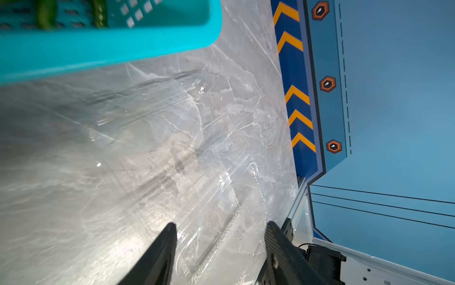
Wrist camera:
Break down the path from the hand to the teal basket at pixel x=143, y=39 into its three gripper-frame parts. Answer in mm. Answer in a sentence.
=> Seen from the gripper's frame, the fingertips reach the teal basket at pixel x=143, y=39 by moving 41 mm left, 94 mm up and 32 mm forward.
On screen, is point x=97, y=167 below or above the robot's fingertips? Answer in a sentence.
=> Point x=97, y=167 appears above the robot's fingertips in the picture.
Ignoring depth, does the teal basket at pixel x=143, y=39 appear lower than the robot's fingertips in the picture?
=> No.
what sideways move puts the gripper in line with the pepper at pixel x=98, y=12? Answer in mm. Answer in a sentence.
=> The off-center distance of the pepper at pixel x=98, y=12 from the gripper centerline is 117 mm left.
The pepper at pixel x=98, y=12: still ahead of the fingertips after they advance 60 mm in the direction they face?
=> yes
